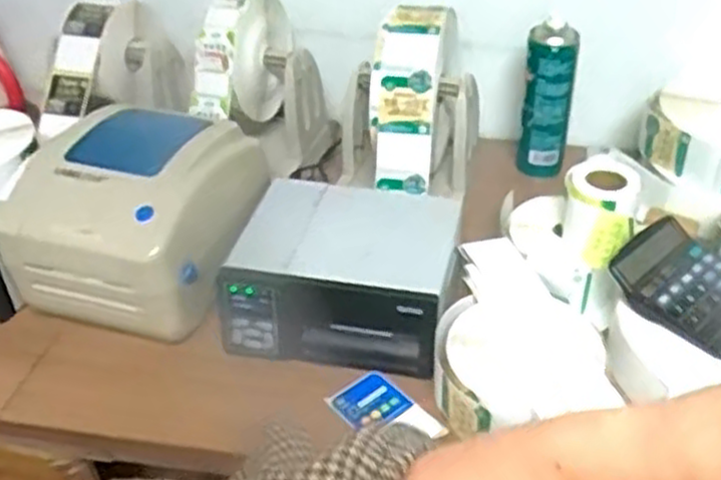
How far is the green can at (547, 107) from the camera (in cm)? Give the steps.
Edges: (556, 17), (540, 178)
Actual size ≈ 20.9 cm
Apparent size = √((556 − 540)² + (178 − 17)²) = 162 px
Focal length ≈ 790 px
Depth = focal length × actual size / apparent size = 790 × 20.9 / 162 = 101.9 cm
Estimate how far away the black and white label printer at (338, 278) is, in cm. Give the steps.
Edges: (218, 272), (444, 301)
Actual size ≈ 24.2 cm
Apparent size = √((444 − 218)² + (301 − 272)²) = 228 px
Depth = focal length × actual size / apparent size = 790 × 24.2 / 228 = 83.9 cm
